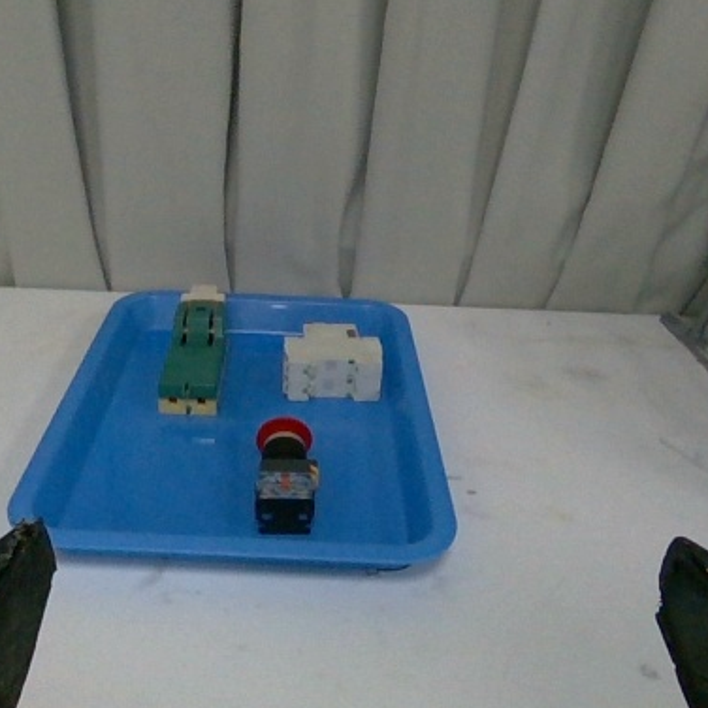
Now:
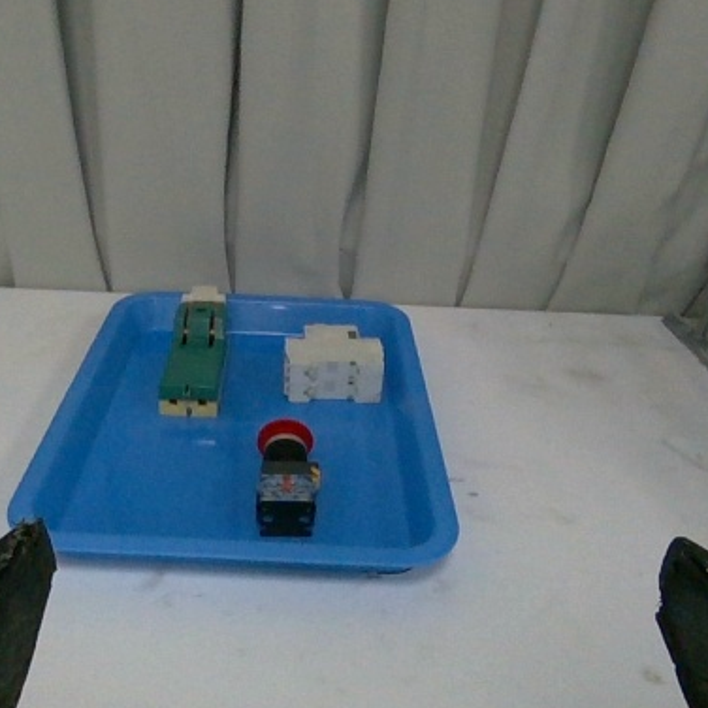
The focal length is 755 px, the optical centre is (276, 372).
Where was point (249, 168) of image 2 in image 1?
[248, 167]
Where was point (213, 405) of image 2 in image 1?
[212, 404]
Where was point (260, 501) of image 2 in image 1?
[259, 499]
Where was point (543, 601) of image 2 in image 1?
[540, 598]
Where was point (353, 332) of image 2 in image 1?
[351, 331]
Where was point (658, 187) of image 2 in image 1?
[655, 186]
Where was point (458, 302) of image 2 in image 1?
[457, 301]
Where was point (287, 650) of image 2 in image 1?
[285, 646]
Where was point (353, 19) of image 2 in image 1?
[351, 19]
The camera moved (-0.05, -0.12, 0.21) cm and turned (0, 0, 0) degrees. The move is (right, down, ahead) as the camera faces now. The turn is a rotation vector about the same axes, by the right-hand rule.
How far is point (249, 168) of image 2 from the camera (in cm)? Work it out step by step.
In image 1: (248, 167)
Lens distortion: small
Corrected for the turn = (248, 167) rotated by (0, 0, 0) degrees = (248, 167)
Shift in x = 248 - 249 = -1 px, too small to triangulate
Depth by eye: about 65.2 cm
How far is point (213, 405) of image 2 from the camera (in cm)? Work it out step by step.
In image 1: (212, 404)
Lens distortion: small
Corrected for the turn = (212, 404) rotated by (0, 0, 0) degrees = (212, 404)
Shift in x = 212 - 213 = -1 px, too small to triangulate
Depth by eye: about 56.2 cm
